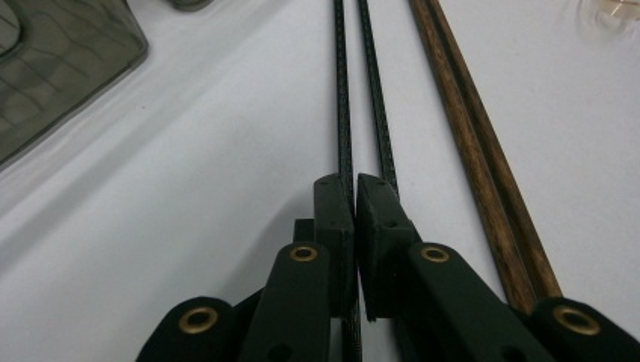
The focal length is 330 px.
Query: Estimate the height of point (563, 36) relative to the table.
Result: ~0 centimetres
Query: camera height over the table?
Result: ~11 centimetres
